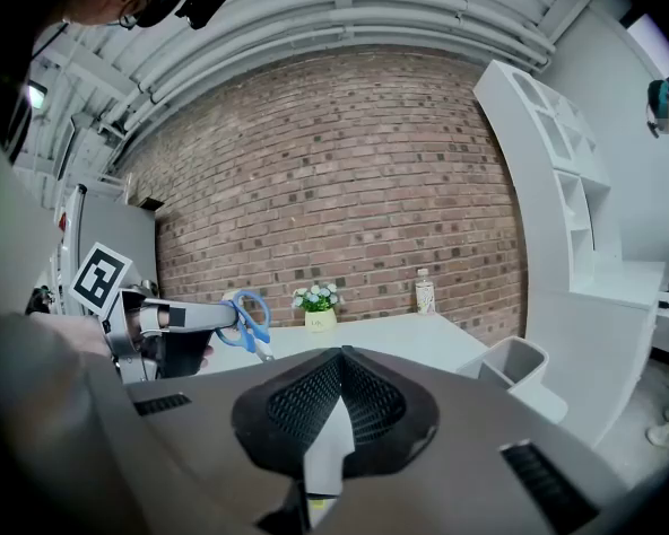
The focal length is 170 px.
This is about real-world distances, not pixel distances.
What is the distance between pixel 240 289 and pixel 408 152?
1.032m

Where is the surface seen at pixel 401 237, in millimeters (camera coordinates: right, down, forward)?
(282, -126, 681)

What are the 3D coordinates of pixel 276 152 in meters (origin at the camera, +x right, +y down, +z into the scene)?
(-0.293, -0.565, 0.730)

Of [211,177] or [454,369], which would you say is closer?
[454,369]

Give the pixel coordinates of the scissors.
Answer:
[248, 321]

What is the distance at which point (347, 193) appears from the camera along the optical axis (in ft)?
2.295

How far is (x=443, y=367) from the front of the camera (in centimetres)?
30.0

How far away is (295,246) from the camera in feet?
2.422

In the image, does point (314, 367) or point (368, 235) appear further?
point (368, 235)

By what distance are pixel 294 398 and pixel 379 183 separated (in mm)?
777

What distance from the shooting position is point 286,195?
2.406 feet

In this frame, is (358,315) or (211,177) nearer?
(358,315)

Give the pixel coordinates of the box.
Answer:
(515, 361)

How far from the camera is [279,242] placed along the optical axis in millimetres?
746

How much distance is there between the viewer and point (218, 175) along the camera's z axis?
0.777 m

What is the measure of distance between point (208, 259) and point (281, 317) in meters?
0.511

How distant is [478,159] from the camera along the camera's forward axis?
606 mm

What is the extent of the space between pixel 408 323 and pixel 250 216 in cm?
83.0

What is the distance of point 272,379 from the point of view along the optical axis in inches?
2.65
